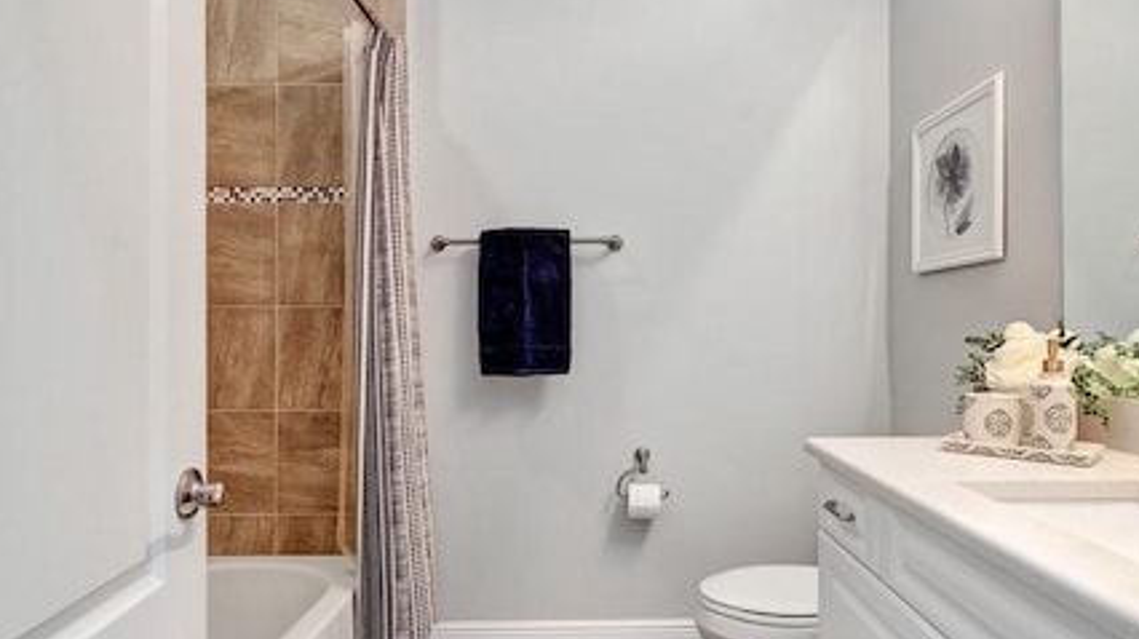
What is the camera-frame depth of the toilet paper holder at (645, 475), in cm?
230.9
